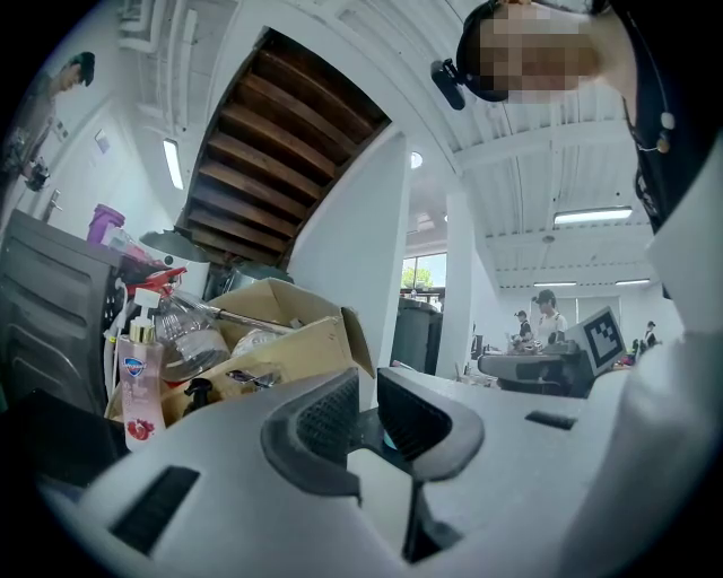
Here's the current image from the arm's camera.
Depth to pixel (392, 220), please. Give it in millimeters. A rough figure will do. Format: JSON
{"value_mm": 1001}
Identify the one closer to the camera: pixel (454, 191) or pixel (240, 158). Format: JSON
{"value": "pixel (240, 158)"}
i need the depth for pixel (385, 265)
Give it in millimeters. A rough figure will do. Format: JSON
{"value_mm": 945}
